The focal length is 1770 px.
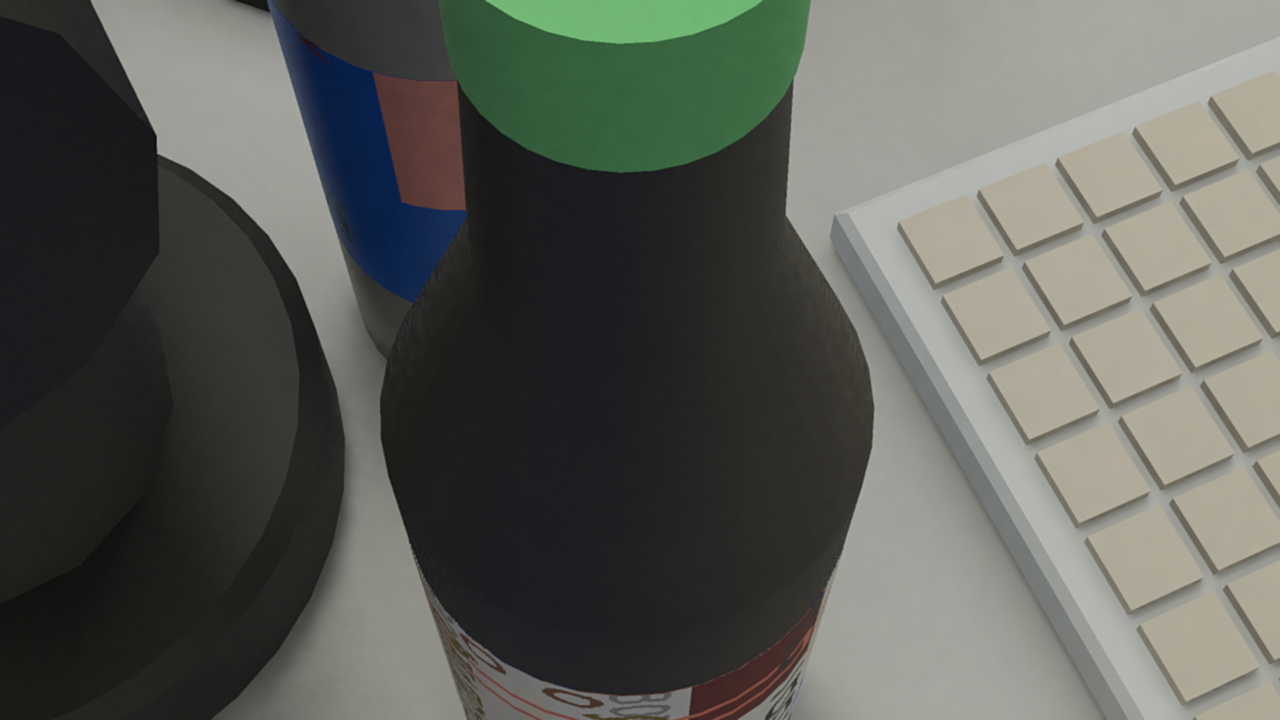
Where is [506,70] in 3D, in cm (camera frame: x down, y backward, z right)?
(-2.2, -13.3, -1.0)

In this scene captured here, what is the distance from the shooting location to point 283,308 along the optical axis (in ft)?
1.105

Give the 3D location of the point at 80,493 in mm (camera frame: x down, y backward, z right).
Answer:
(23, -300, -95)

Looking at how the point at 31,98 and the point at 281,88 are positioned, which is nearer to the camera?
the point at 31,98

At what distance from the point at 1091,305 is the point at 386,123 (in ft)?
0.514

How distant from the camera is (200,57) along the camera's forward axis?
0.405 m

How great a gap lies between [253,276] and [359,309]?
3.5 cm

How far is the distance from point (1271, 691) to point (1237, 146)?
0.120m

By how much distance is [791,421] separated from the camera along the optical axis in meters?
0.189

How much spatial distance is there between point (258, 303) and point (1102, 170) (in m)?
0.176

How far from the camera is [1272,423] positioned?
0.347 m

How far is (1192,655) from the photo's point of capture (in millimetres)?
326

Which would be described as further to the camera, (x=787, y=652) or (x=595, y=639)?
(x=787, y=652)

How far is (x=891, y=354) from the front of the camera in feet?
1.221

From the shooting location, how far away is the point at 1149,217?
0.367 metres

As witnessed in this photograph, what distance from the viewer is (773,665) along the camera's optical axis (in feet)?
0.772

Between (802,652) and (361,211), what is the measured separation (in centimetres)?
11.4

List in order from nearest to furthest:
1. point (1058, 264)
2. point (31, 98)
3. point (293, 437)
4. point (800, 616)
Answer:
point (31, 98)
point (800, 616)
point (293, 437)
point (1058, 264)

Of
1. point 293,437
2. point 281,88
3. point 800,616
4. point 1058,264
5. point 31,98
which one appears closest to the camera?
point 31,98

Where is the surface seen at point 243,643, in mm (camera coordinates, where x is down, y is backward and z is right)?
(52, -322, -72)

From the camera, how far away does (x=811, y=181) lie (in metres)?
0.391

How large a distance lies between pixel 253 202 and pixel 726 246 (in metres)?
0.250
